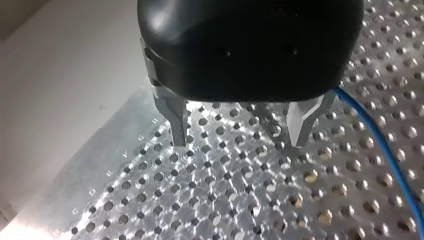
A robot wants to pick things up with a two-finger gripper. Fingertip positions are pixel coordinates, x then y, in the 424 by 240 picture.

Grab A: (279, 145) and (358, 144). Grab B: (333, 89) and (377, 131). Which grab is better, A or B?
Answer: B

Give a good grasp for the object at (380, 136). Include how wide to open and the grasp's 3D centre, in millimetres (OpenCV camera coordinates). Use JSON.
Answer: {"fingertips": [[317, 111], [382, 121]], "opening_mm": 42, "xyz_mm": [94, -9, 216]}

